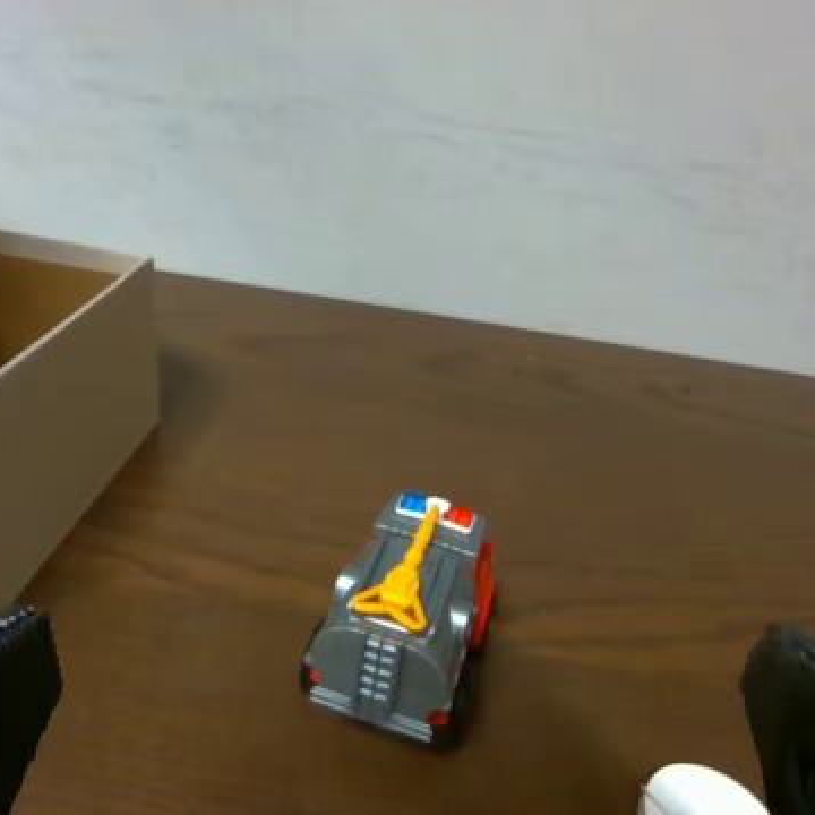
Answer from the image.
What's the spacing between the jaw tips and the car? Tell me briefly.
Estimated at 146mm.
